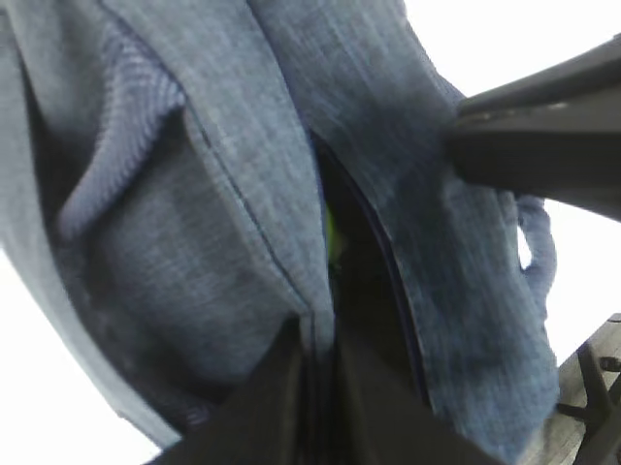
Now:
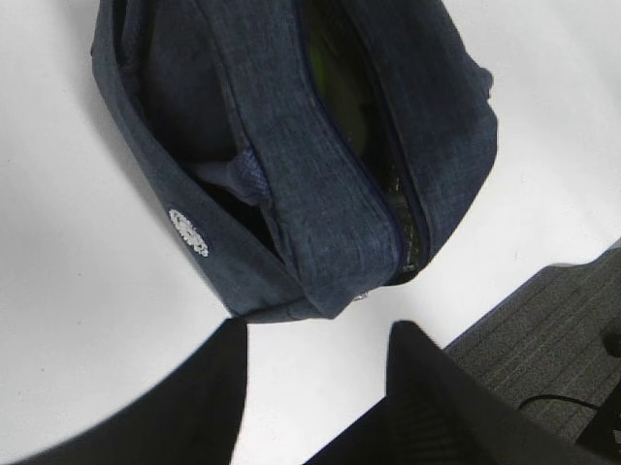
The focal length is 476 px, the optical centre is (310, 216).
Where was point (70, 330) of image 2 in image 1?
out of view
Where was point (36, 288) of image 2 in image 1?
out of view
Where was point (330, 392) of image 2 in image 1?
out of view
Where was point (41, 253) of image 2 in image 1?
out of view
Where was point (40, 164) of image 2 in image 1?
out of view
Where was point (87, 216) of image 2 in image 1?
out of view
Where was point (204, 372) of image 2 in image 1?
on the gripper
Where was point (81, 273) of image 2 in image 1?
out of view
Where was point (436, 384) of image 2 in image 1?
on the gripper
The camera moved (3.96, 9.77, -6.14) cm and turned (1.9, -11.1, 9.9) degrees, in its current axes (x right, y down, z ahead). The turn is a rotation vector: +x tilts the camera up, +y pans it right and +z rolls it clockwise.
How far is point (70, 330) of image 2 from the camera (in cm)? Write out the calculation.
Same point in image 1: out of view, so can't triangulate
Estimated depth ≈ 31.3 cm
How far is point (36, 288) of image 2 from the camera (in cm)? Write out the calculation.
Same point in image 1: out of view, so can't triangulate
Estimated depth ≈ 31.4 cm
